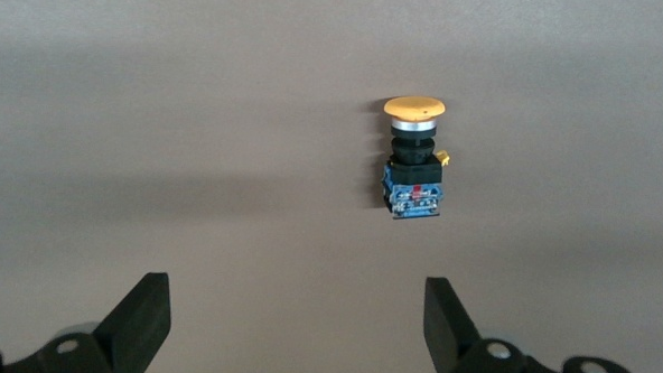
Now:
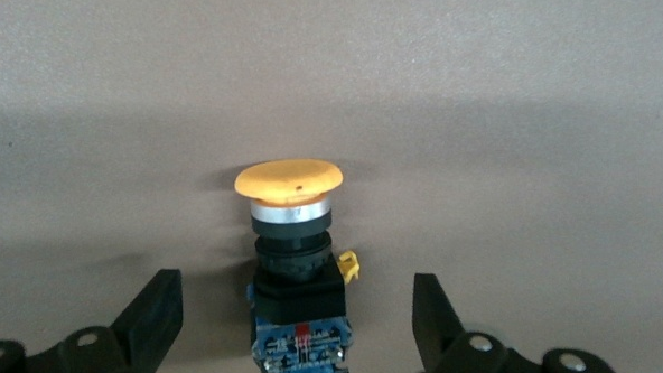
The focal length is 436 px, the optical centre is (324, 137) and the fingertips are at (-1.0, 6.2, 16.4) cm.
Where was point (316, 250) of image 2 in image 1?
[428, 146]
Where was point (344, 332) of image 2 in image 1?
[439, 192]
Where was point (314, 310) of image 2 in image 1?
[423, 179]
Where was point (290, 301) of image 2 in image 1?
[411, 172]
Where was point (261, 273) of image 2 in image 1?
[394, 158]
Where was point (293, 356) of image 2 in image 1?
[411, 202]
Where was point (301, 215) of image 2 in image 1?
[421, 127]
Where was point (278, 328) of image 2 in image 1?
[404, 187]
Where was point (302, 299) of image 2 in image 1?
[418, 172]
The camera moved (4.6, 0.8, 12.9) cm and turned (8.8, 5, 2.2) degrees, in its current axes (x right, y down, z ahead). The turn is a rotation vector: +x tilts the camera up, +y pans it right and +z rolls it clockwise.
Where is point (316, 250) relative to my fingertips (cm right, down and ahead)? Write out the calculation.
In image 1: (428, 146)
Lens distortion: small
Corrected for the turn = (428, 146) rotated by (-8.8, -5, -2.2) degrees = (391, 210)
Disparity in x = 391 - 316 = 75 px
Pixels from centre = 391 - 324 = 67 px
Depth = (focal length × move right - pixels from centre × move ahead) / disparity = (436 × 4.6 - 67 × 12.9) / 75 = (2005.6 - 864.3) / 75 = 1141.3 / 75 = 15.2 cm
Right of the camera = (x - centre x) × depth / focal length = (316 - 324) × 15.2 / 436 = -0.3 cm
Down from the camera = (y - centre y) × depth / focal length = (250 - 137) × 15.2 / 436 = 3.9 cm
From the fingertips = (right, down, depth) - fingertips = (-0.3, 3.9, 15.2) - (-1.0, 6.2, 16.4) = (0.7, -2.3, -1.2) cm
Is that point where the fingertips would close? no
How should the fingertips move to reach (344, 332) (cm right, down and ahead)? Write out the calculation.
In image 1: (439, 192)
Lens distortion: small
Corrected for the turn = (439, 192) rotated by (-8.8, -5, -2.2) degrees = (405, 256)
Disparity in y = 256 - 332 = -76 px
Pixels from centre = 256 - 137 = 119 px
Depth = (focal length × move down - pixels from centre × move ahead) / disparity = (436 × 0.8 - 119 × 12.9) / (-76) = (348.8 - 1535.1) / (-76) = -1186.3 / (-76) = 15.6 cm
Right of the camera = (x - centre x) × depth / focal length = (344 - 324) × 15.6 / 436 = 0.7 cm
Down from the camera = (y - centre y) × depth / focal length = (332 - 137) × 15.6 / 436 = 7.0 cm
From the fingertips = (right, down, depth) - fingertips = (0.7, 7.0, 15.6) - (-1.0, 6.2, 16.4) = (1.7, 0.8, -0.8) cm
Is that point where the fingertips would close? yes
